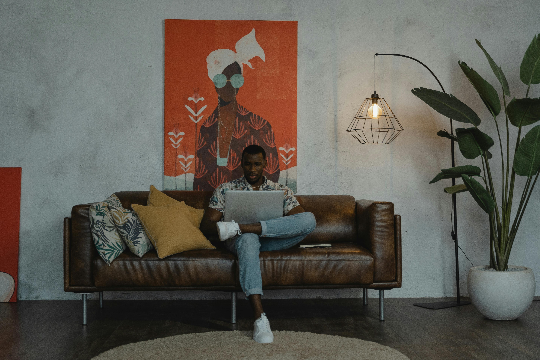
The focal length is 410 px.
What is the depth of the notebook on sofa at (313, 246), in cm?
260.9
